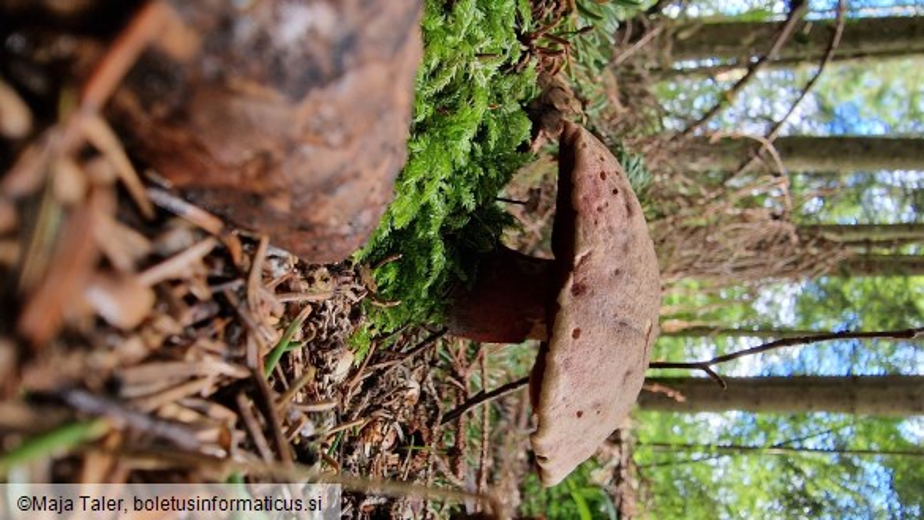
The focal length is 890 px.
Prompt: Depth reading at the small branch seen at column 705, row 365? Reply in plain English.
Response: Close to 328 mm.

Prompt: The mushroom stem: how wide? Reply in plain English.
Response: That'd be about 32 mm.

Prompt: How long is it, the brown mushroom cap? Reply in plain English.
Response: It's 105 mm long.

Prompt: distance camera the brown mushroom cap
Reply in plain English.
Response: Roughly 274 mm.

